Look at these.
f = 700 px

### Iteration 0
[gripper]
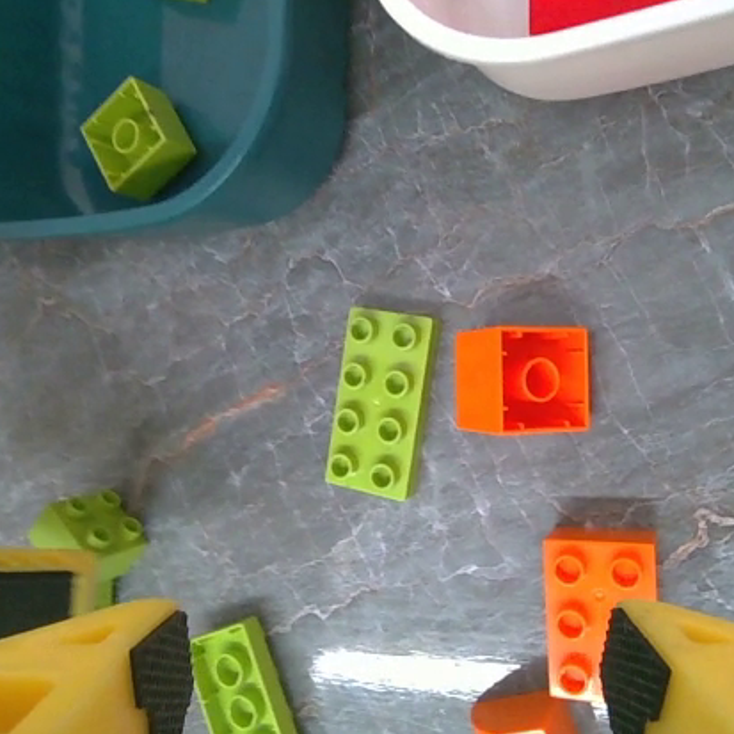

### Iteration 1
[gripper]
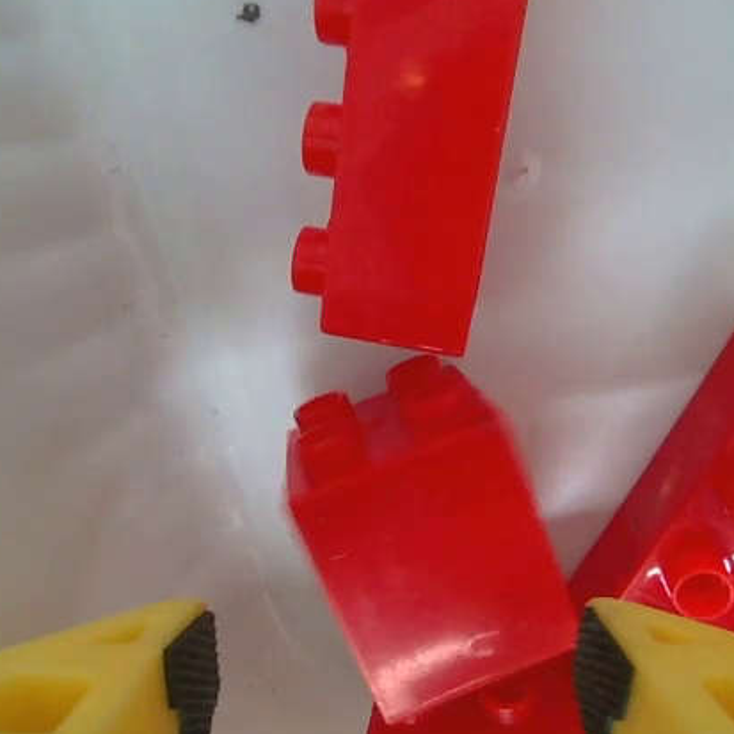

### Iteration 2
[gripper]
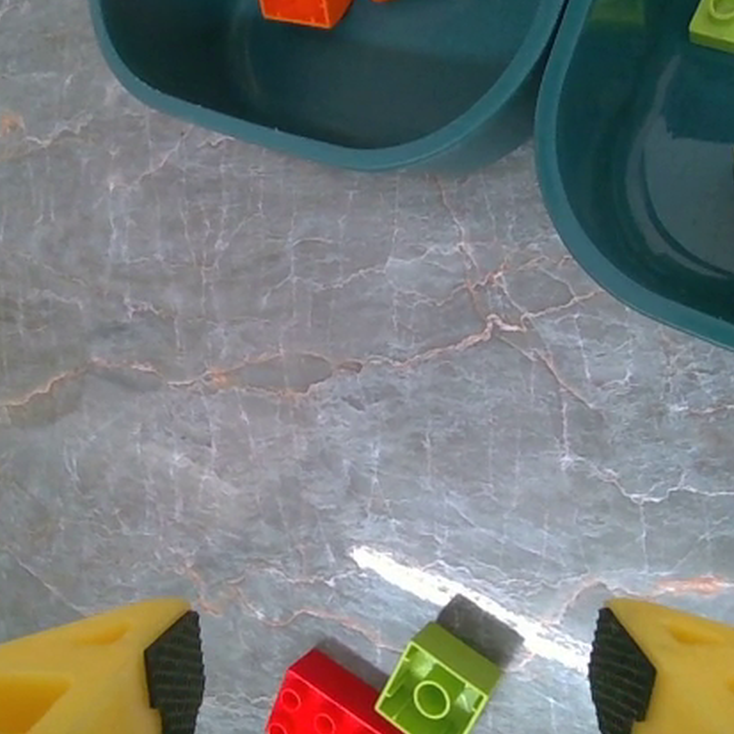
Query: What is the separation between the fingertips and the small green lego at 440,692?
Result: Roughly 0.168 m
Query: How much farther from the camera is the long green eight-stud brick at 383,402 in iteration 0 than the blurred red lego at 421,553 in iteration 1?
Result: 0.140 m
